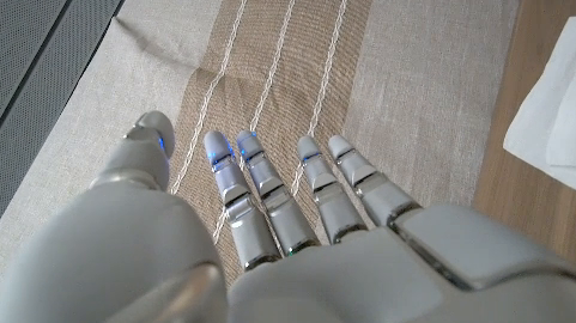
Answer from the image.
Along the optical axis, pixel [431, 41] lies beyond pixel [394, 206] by 425 mm.
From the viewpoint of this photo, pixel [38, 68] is 1078 mm away.
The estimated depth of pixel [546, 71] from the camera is 352 mm.
